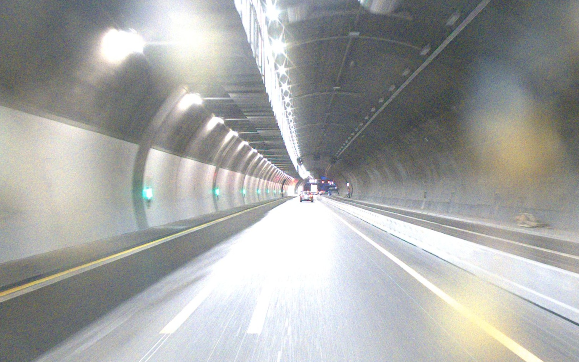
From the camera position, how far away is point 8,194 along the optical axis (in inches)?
515

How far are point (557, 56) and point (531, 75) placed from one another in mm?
2577

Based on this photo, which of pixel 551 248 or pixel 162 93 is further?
pixel 162 93

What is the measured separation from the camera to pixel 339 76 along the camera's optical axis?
3618cm

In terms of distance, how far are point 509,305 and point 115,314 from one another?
5.11 meters

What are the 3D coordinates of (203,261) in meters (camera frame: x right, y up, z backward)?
(-1.84, -1.65, -13.36)

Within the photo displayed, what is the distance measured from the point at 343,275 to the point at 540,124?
1781 centimetres

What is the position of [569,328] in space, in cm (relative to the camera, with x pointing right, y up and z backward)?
(314, -157, -675)

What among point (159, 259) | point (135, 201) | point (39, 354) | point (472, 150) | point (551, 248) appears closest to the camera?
point (39, 354)

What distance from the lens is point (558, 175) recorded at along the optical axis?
82.7ft

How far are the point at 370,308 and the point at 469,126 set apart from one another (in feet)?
91.9

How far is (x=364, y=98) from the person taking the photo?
146 feet

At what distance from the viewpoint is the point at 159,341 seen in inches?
248

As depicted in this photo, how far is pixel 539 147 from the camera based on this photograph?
2661 centimetres

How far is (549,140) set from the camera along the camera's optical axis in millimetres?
25211

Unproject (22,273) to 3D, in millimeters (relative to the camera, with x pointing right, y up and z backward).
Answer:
(-4546, -1510, -10702)

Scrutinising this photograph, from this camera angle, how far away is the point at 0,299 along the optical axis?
8549 mm

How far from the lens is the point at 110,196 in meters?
19.8

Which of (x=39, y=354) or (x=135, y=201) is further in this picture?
(x=135, y=201)

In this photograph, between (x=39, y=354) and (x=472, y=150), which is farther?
(x=472, y=150)

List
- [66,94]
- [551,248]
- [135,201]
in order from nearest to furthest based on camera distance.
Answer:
1. [66,94]
2. [551,248]
3. [135,201]

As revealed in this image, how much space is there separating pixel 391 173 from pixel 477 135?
3887cm

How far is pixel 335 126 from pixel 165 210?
40493 mm
